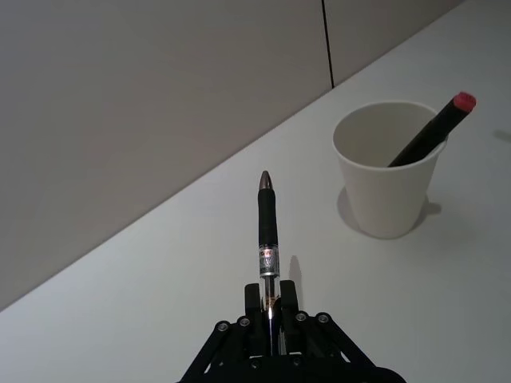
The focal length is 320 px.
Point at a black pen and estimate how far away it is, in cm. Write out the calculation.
Position in the image: (268, 241)
Opposite edges: (260, 263), (279, 262)
Apparent span = √((279 − 260)² + (263 − 262)²) = 19 px
Real span ≈ 1.1 cm
Distance = focal length × real span / apparent span = 320 × 1.1 / 19 = 18.5 cm
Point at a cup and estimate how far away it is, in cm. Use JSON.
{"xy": [386, 195], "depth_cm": 25.0}
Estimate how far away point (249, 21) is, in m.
0.386
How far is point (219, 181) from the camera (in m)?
0.403
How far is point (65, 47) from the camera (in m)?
0.296
